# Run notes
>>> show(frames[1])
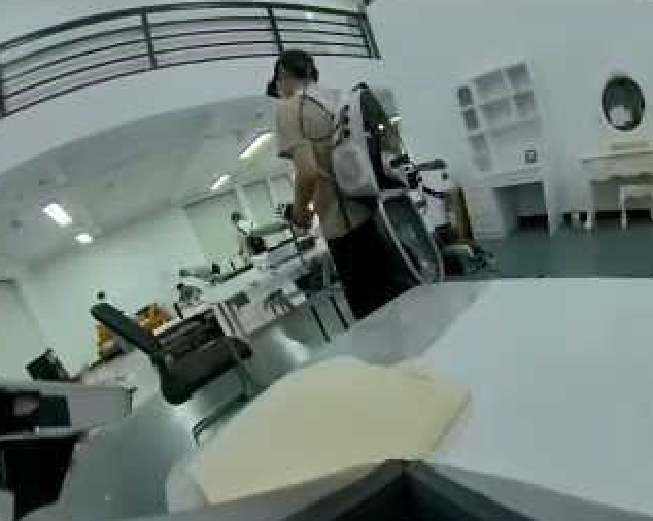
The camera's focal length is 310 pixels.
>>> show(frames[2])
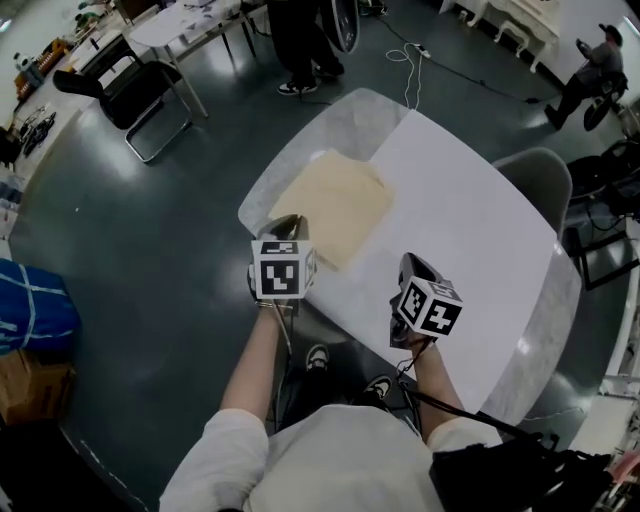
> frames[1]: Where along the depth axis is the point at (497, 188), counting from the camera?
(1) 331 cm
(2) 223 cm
(1) 331 cm
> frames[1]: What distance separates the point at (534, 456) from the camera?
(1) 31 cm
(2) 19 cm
(2) 19 cm
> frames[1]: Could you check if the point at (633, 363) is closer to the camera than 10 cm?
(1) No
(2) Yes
(1) No
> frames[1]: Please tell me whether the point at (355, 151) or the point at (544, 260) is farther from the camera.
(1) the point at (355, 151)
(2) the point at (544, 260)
(2) the point at (544, 260)
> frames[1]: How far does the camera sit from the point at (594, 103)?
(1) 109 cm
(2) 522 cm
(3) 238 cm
(3) 238 cm
